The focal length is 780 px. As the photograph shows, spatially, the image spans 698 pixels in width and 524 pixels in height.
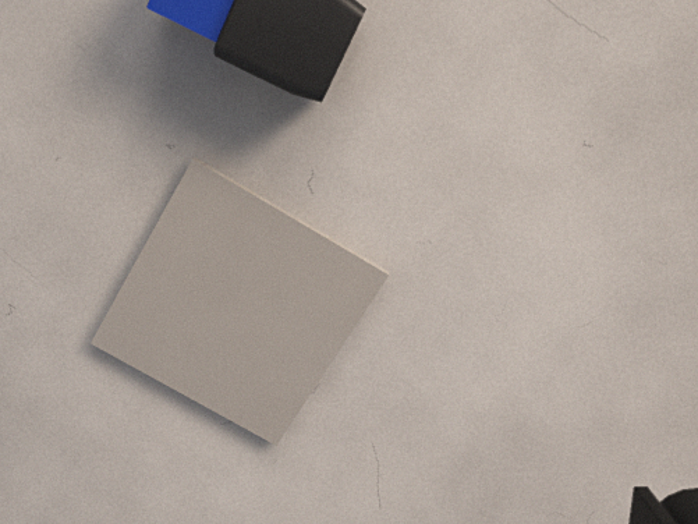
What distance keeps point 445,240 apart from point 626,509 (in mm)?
88

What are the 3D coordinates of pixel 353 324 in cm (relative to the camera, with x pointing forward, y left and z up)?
(18.9, -0.1, -1.5)

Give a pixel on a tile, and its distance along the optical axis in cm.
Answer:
[237,303], 18.7 cm

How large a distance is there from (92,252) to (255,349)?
46mm

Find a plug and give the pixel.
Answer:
[258,13]

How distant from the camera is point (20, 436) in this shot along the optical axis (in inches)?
7.85

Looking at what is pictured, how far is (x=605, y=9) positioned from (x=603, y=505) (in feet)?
0.405

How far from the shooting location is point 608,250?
7.39 inches

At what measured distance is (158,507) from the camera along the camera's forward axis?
0.206 metres

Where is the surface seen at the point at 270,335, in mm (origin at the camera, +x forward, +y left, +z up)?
(189, 19, -18)

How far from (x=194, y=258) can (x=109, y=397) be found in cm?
4.5

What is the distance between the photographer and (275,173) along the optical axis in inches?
7.15

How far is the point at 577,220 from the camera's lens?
18.6cm

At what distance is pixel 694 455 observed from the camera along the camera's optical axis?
0.203 m

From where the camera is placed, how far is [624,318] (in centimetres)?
19.2

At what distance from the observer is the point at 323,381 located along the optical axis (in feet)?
0.643
